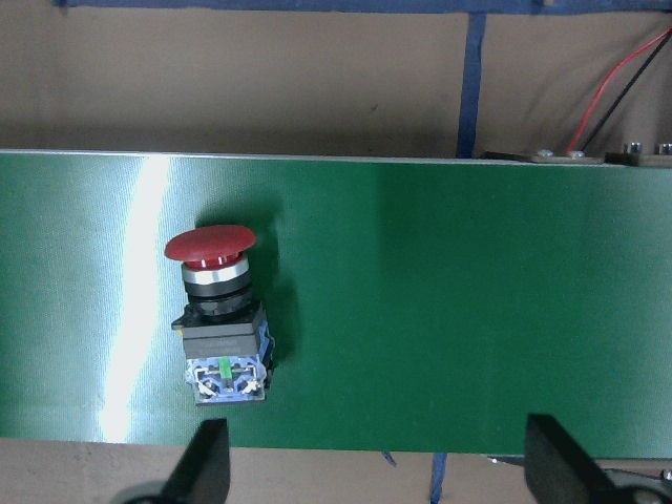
From the fingertips, the distance to the red button comes to 99 millimetres.
